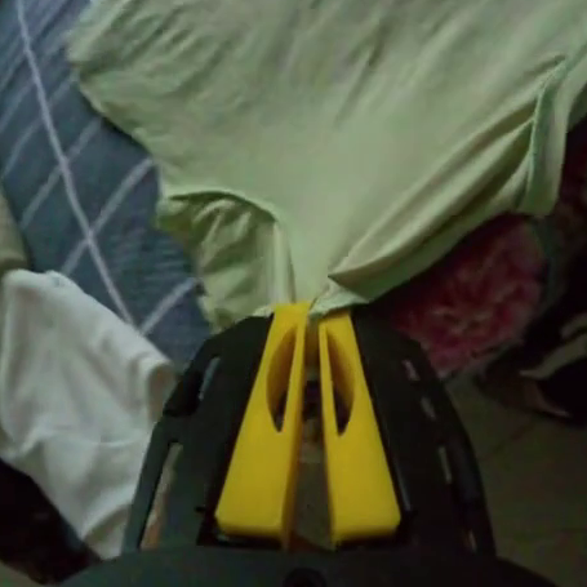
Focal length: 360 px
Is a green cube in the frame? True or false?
False
how far pixel (118, 490) from pixel (168, 364)
(in millimetres)
190
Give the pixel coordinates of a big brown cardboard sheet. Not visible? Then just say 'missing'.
missing
Can you see a bed? True or false?
True
Tell me the distance from the viewpoint to pixel (30, 209). (in millimetres)
604
